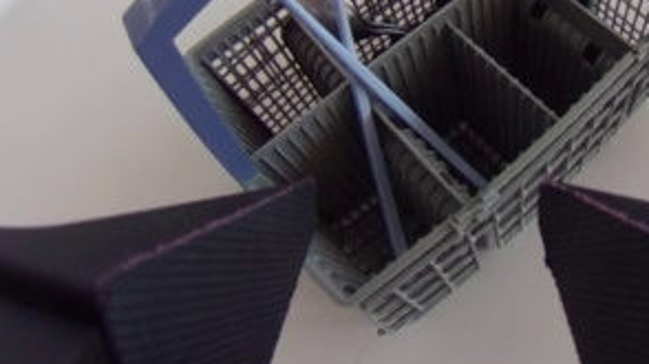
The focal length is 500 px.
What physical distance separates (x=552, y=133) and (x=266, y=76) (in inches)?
6.45

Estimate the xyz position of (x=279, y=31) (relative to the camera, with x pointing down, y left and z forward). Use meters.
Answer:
(-0.078, 0.025, 0.256)

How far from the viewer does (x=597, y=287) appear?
77 millimetres

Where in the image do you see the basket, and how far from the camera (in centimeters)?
[469,67], 21.8 centimeters

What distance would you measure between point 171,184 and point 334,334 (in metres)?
0.163

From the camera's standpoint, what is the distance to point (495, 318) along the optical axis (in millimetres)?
263

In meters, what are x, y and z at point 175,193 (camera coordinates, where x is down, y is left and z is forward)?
(0.012, 0.110, 0.360)

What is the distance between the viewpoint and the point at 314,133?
0.214 meters

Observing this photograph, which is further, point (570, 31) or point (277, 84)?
point (277, 84)

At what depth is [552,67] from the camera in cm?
23.1

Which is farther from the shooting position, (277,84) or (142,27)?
(277,84)

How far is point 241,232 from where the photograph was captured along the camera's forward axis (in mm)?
80

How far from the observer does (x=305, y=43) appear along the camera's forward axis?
243 mm

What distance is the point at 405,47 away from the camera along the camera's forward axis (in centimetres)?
20.4

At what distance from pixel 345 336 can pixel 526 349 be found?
0.336ft

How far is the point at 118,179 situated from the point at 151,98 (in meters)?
0.074

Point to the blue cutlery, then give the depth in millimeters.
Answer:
(369,122), 206 millimeters

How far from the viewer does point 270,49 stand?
10.30 inches

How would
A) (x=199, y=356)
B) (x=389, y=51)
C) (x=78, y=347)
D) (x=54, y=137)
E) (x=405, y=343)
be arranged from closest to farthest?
(x=78, y=347) → (x=199, y=356) → (x=389, y=51) → (x=405, y=343) → (x=54, y=137)
